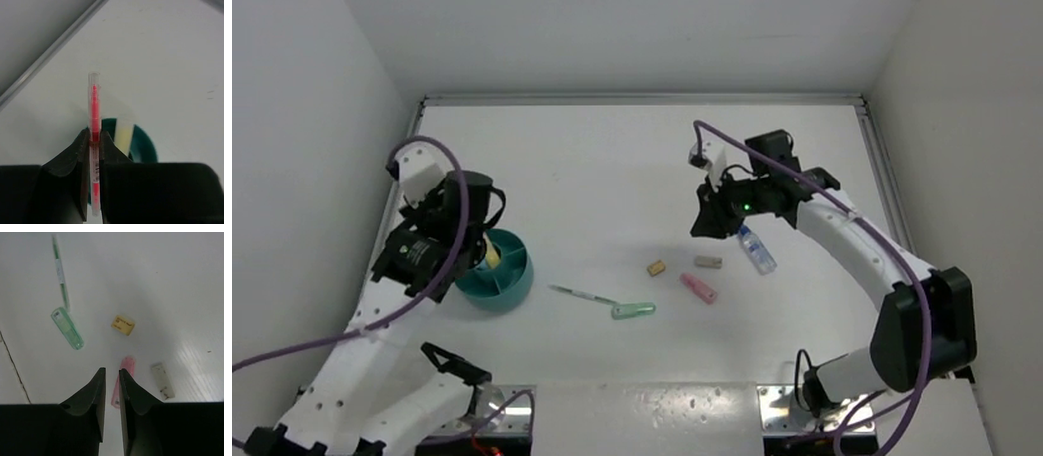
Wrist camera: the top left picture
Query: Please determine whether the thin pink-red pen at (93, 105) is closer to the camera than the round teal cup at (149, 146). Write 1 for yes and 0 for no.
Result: 1
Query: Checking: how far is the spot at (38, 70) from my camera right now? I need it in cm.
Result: 43.6
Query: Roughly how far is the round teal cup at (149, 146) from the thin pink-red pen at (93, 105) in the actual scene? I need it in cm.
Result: 20.7
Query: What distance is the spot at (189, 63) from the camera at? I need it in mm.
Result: 461
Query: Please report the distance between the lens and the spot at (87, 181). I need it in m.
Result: 0.104
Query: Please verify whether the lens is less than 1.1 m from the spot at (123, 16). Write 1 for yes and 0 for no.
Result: 1
